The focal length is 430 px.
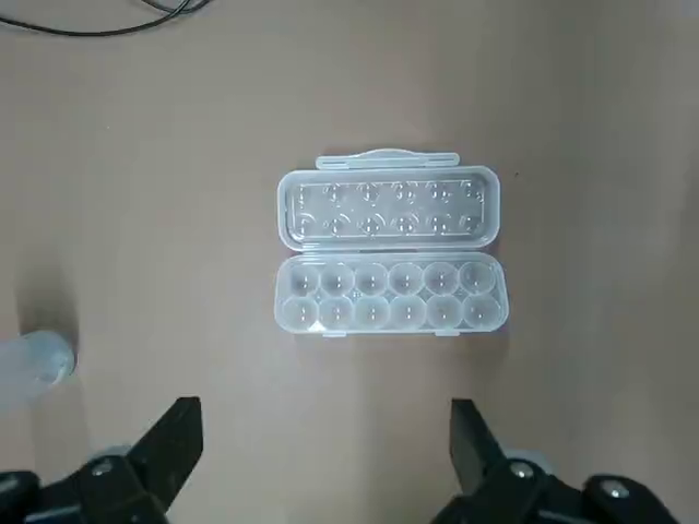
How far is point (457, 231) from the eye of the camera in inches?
23.43

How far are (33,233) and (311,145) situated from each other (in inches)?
17.31

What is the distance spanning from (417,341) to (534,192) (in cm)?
26.5

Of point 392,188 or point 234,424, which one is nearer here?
point 392,188

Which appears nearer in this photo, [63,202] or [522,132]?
[522,132]

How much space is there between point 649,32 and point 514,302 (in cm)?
39.7

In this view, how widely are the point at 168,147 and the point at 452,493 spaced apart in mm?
659

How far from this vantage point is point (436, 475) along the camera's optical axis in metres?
0.629

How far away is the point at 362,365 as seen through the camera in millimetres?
623

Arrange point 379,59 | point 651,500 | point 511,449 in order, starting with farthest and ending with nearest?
point 511,449 → point 379,59 → point 651,500

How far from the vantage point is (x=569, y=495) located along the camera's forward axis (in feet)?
0.315

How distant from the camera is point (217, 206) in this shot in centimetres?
61.2

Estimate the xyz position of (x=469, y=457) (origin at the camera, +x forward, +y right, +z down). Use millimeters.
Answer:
(114, 32, 52)

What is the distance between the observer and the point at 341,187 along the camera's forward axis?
597 mm

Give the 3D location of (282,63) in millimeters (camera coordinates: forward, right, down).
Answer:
(585, -96, -283)

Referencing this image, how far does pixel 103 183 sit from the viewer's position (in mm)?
616

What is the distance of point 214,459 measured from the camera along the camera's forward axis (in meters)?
0.650

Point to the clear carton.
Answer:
(390, 254)
